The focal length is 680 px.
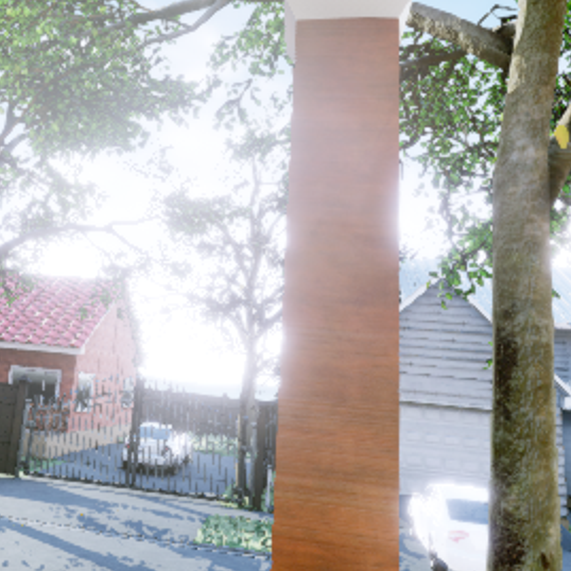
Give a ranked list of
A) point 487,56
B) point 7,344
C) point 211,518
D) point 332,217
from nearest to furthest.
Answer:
point 332,217 < point 487,56 < point 211,518 < point 7,344

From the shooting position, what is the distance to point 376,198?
3.43 ft

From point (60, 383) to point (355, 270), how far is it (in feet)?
82.7

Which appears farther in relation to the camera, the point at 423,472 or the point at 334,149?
the point at 423,472

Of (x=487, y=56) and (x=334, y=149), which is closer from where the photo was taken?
(x=334, y=149)

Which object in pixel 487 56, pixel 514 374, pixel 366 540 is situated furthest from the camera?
pixel 487 56

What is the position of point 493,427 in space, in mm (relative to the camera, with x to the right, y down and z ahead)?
(1595, 1070, 6085)

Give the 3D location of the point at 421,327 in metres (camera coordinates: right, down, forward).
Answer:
(3.71, 1.02, 21.02)

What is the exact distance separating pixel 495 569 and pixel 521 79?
4035 mm

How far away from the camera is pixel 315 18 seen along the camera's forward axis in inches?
42.9

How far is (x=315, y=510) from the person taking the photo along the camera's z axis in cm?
98

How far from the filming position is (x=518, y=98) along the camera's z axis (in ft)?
20.7

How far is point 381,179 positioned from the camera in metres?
1.05

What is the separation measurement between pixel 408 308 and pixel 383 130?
20319 mm

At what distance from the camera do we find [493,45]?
675 centimetres

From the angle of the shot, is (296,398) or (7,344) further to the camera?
(7,344)

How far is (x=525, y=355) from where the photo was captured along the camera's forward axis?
5.96 metres

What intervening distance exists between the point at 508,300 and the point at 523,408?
846mm

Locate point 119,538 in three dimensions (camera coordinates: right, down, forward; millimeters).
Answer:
(-3409, 4932, 14095)

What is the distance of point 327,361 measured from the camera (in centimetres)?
101

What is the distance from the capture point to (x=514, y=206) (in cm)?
613

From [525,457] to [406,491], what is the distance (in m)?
15.2

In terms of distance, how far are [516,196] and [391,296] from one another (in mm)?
5473
